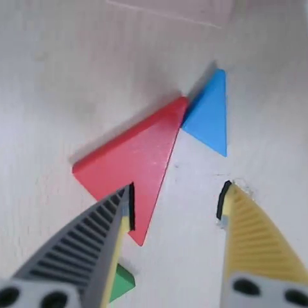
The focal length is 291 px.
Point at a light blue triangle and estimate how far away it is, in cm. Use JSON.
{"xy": [209, 115], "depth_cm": 15.3}
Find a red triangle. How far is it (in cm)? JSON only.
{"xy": [134, 160], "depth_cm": 15.6}
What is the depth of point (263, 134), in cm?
17.0
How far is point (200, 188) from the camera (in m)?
0.18
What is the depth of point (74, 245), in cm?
8.8
